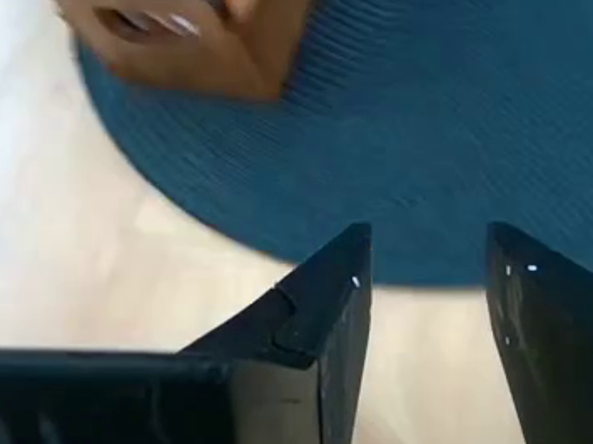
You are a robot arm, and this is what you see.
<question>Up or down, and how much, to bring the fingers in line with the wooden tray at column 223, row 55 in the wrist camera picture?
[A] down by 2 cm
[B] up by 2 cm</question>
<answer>B</answer>
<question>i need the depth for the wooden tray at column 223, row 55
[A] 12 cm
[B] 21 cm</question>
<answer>B</answer>
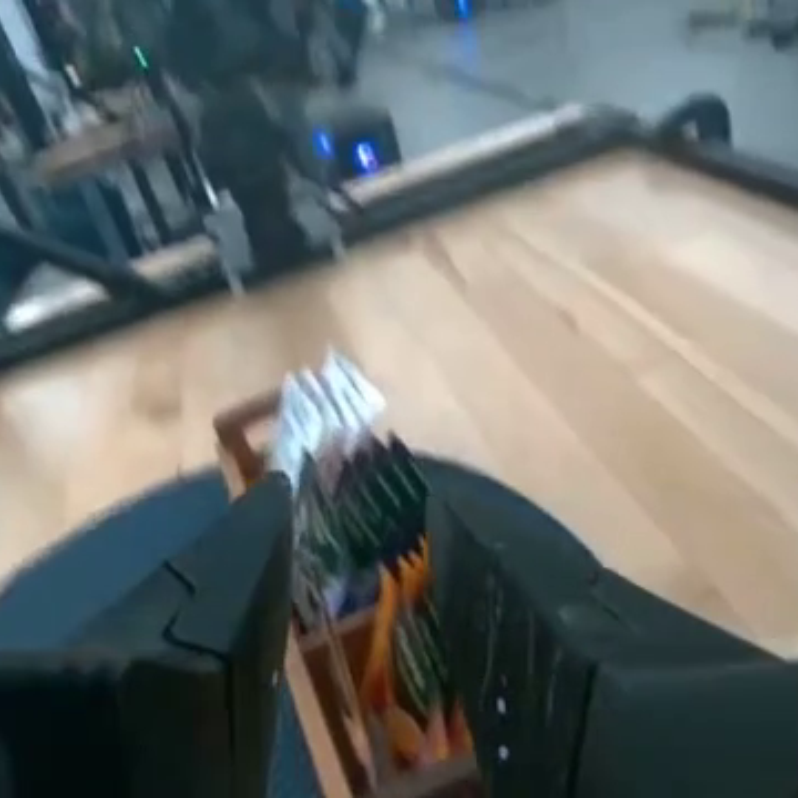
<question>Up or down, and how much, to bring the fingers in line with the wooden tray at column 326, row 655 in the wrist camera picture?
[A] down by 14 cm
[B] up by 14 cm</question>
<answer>A</answer>
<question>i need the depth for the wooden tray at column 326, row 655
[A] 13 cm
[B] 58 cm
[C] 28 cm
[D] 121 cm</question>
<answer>C</answer>
